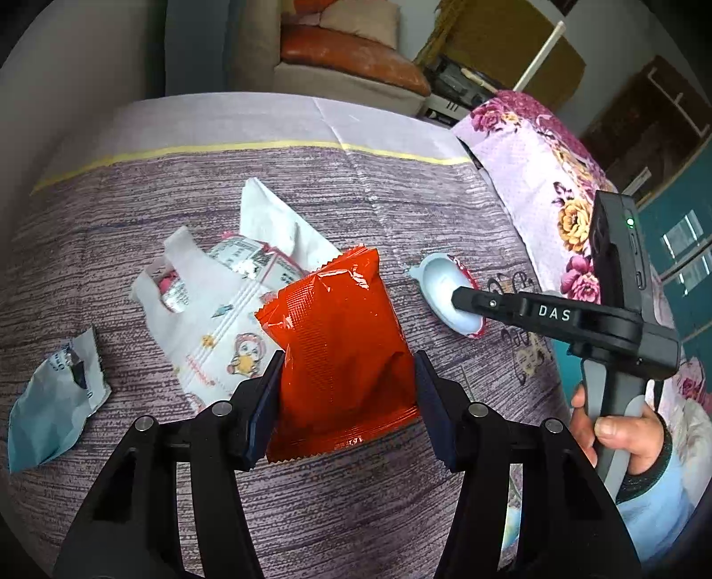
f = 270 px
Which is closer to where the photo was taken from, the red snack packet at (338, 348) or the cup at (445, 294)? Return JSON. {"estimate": "red snack packet"}
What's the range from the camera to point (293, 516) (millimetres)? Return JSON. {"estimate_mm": 122}
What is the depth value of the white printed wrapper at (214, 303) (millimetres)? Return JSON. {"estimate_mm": 134}
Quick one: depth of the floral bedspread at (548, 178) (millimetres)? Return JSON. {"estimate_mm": 481}
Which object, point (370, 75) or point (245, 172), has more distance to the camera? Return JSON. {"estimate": "point (370, 75)"}
